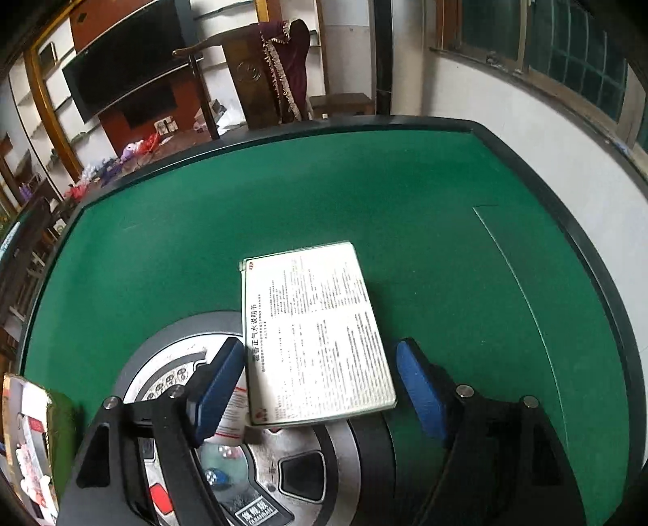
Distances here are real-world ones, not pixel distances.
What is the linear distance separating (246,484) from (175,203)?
31.7cm

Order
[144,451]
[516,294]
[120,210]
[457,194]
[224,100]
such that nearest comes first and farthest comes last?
[144,451] → [516,294] → [457,194] → [120,210] → [224,100]

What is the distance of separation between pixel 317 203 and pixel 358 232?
5.7 cm

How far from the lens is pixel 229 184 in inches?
11.28

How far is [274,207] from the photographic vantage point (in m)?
0.250

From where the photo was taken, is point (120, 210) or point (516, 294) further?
point (120, 210)

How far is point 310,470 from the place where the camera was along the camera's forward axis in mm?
118

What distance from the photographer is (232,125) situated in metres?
1.311

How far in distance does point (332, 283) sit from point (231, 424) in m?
0.091

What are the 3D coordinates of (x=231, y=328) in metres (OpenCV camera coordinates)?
(-0.066, 0.039, 0.177)

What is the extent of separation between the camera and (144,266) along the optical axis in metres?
0.226

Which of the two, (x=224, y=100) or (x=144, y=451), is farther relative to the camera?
(x=224, y=100)

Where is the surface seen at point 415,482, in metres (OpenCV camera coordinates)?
(0.059, 0.128, 0.107)

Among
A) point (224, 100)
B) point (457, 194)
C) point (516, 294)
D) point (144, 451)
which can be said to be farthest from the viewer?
point (224, 100)

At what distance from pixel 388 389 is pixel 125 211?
42.3 cm

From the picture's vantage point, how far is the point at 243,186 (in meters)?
0.280

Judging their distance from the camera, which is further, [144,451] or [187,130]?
[187,130]

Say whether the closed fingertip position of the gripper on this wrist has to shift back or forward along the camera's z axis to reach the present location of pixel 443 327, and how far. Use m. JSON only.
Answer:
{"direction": "forward", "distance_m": 0.035}

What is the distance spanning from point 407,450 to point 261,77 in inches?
40.99

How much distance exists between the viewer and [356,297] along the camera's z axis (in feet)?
0.408

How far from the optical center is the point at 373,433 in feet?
0.427

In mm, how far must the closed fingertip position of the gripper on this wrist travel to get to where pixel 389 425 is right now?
70

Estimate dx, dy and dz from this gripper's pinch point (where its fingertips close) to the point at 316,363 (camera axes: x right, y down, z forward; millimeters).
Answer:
(-2, 2, -23)

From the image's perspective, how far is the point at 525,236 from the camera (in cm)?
20.3

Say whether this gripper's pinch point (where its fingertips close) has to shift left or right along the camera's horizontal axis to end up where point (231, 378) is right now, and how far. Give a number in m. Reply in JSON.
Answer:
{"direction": "left", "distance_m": 0.036}

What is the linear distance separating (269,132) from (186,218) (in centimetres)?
20.0

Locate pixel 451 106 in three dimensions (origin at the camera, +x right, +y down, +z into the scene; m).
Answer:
(0.848, -1.092, 1.175)
